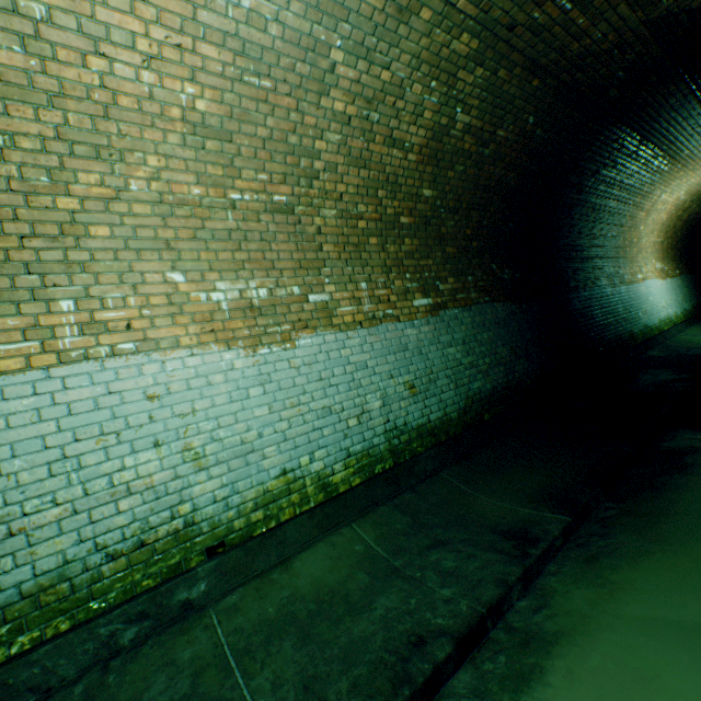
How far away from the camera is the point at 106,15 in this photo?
7.63 feet

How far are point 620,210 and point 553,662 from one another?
1094 cm

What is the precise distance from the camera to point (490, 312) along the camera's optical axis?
5.66 m

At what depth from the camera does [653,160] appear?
821cm

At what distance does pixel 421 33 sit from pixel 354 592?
498 centimetres

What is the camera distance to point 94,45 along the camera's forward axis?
237cm

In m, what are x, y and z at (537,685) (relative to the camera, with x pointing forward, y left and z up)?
(1.71, -0.91, -1.63)

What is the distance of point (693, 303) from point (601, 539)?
16774mm

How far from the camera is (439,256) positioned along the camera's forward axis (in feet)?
16.9

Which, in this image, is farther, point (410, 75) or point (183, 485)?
point (410, 75)

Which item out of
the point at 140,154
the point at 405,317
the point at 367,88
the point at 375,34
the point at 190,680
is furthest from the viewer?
the point at 405,317

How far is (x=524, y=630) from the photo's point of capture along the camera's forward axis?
6.73 feet

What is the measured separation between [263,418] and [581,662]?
2581mm

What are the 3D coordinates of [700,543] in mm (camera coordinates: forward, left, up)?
(2326, -2323, -1283)

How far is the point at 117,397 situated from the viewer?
8.52ft

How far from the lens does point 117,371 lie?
104 inches

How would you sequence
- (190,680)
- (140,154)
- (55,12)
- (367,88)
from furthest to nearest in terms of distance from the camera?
1. (367,88)
2. (140,154)
3. (55,12)
4. (190,680)

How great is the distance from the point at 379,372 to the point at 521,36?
395 centimetres

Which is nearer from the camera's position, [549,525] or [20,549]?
[20,549]

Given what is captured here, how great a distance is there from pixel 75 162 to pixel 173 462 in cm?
232

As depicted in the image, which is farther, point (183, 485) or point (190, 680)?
point (183, 485)

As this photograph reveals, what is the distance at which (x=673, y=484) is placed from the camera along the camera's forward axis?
3.16m

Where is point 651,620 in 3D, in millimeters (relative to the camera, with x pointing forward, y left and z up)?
(1871, -1605, -1441)
